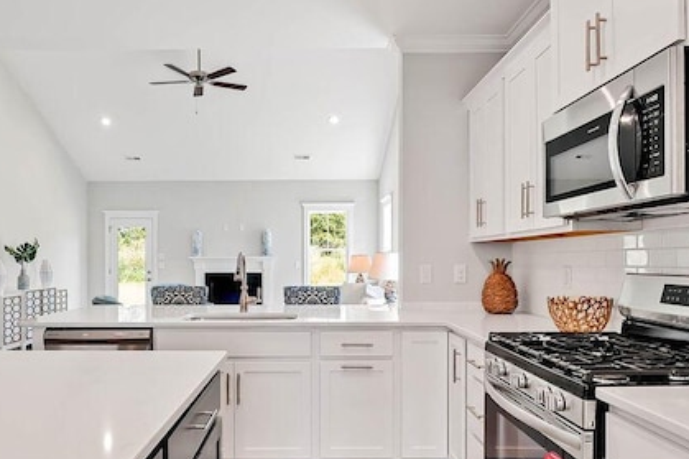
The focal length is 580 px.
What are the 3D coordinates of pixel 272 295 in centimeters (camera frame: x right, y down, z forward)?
(-122, 111, 975)

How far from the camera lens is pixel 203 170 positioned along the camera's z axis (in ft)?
31.1

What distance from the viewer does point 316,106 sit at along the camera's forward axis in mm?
7887

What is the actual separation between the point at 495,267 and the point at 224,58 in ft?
15.3

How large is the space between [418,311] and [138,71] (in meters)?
5.15

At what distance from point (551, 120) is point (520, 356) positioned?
0.98 meters

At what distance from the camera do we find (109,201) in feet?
32.1

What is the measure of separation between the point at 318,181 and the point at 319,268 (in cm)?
149

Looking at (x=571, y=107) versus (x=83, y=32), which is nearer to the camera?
(x=571, y=107)

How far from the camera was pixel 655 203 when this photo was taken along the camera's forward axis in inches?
66.5

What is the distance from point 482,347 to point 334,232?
25.0 feet

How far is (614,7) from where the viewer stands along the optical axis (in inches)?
74.4

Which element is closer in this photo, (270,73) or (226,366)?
(226,366)

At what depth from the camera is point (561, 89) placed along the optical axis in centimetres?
224

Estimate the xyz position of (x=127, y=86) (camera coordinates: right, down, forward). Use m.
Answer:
(-2.76, -1.81, 7.38)

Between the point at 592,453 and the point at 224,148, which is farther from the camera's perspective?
the point at 224,148

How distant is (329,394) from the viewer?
10.3 ft

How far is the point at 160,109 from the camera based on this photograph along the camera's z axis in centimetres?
788

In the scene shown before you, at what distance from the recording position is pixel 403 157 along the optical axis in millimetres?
3728

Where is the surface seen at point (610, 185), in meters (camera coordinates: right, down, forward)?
(0.84, -0.14, 1.90)

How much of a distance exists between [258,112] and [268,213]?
227 cm

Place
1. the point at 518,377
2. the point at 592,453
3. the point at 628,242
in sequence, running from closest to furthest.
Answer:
the point at 592,453 < the point at 518,377 < the point at 628,242

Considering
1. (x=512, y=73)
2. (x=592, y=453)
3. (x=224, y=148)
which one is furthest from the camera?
(x=224, y=148)
